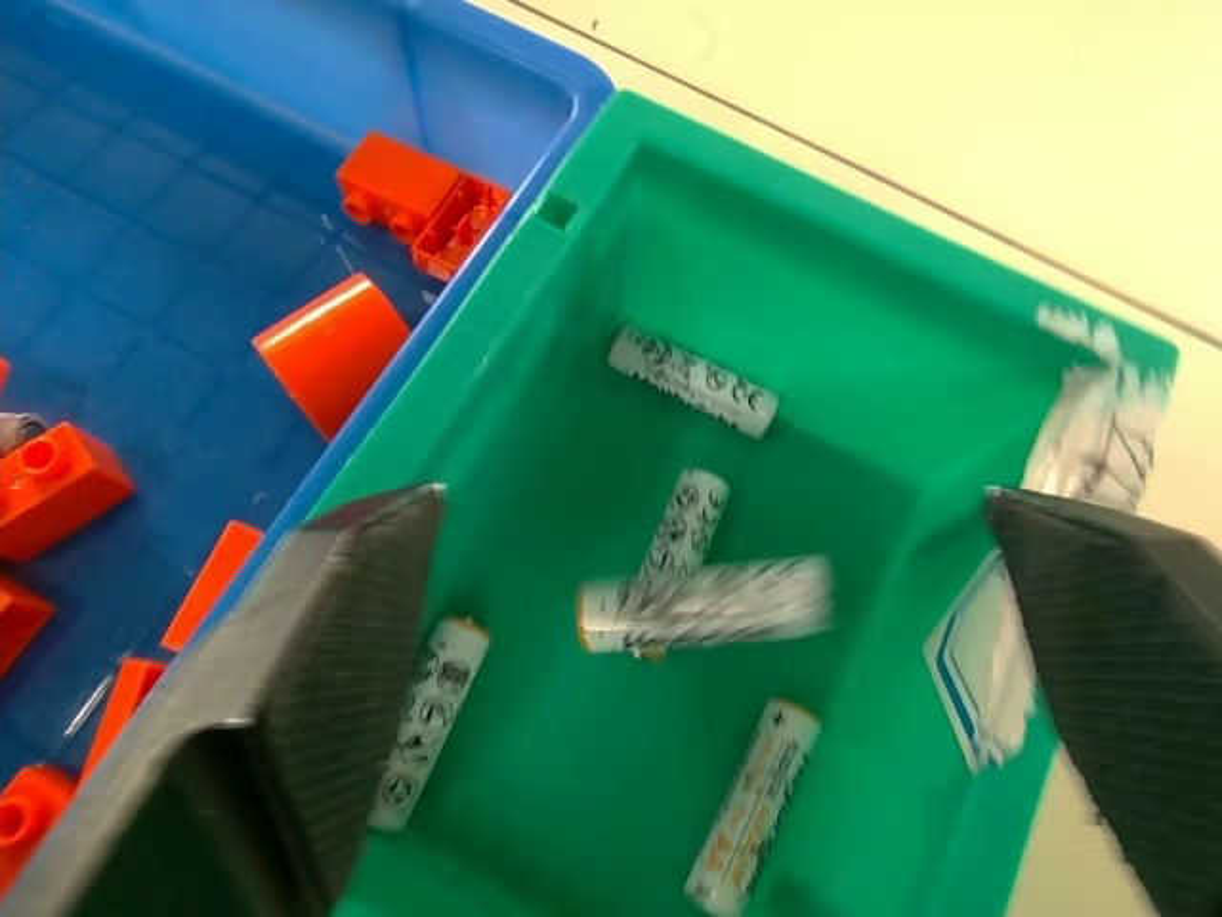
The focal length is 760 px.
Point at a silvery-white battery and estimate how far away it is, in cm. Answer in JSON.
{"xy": [728, 868], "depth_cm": 17.2}
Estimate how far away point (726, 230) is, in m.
0.165
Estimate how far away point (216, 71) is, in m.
0.241
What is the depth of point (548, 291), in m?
0.149
